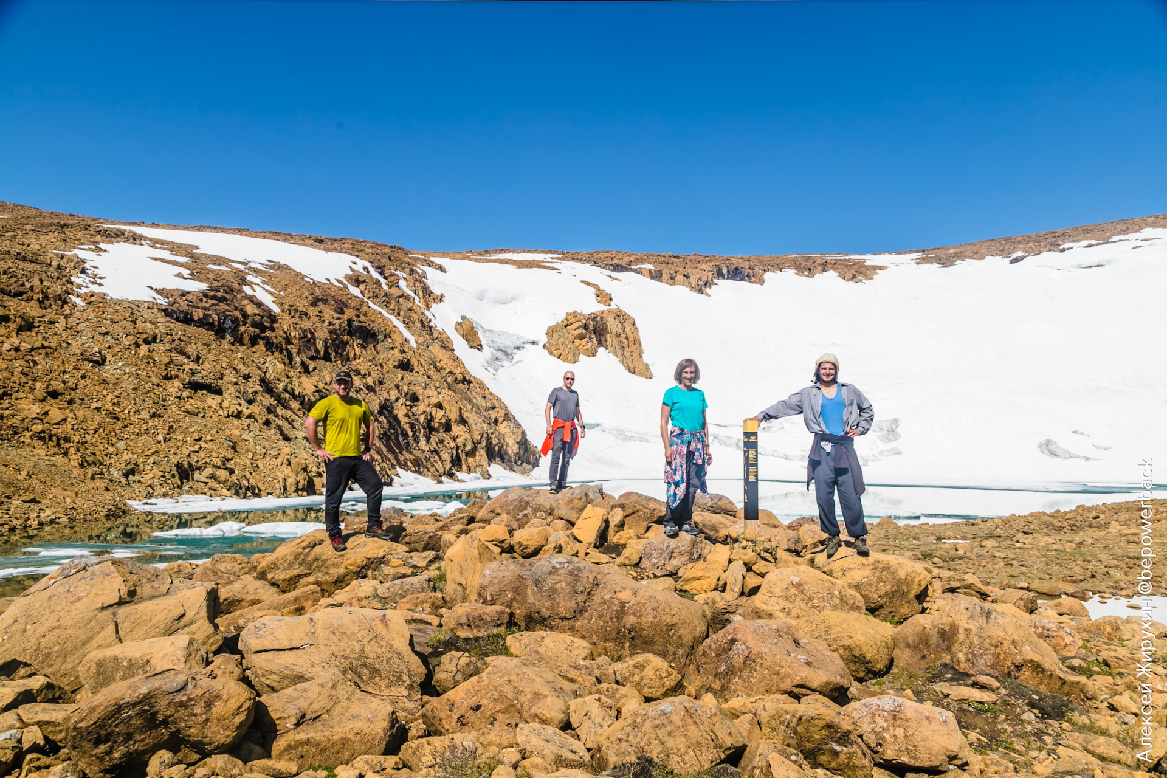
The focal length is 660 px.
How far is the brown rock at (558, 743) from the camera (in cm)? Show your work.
Edges: (516, 734), (590, 761)
True size: about 40.1 cm
Size in pixels = sqrt((590 - 516)^2 + (761 - 734)^2) = 79 px
Distance from the camera = focal length * true size / size in pixels = 660 * 40.1 / 79 = 335.0 cm
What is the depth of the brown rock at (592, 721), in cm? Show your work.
Edges: (592, 694), (592, 749)
True size: about 30.5 cm
Size in pixels = 749 - 694 = 55 px
Distance from the camera = focal length * true size / size in pixels = 660 * 30.5 / 55 = 366.0 cm
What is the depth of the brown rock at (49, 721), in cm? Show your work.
Edges: (17, 708), (74, 708)
True size: about 26.5 cm
Size in pixels = 74 - 17 = 57 px
Distance from the camera = focal length * true size / size in pixels = 660 * 26.5 / 57 = 306.8 cm
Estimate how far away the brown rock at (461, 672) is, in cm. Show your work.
Edges: (436, 689), (484, 661)
True size: about 35.1 cm
Size in pixels = sqrt((484 - 436)^2 + (689 - 661)^2) = 56 px
Distance from the camera = focal length * true size / size in pixels = 660 * 35.1 / 56 = 413.7 cm
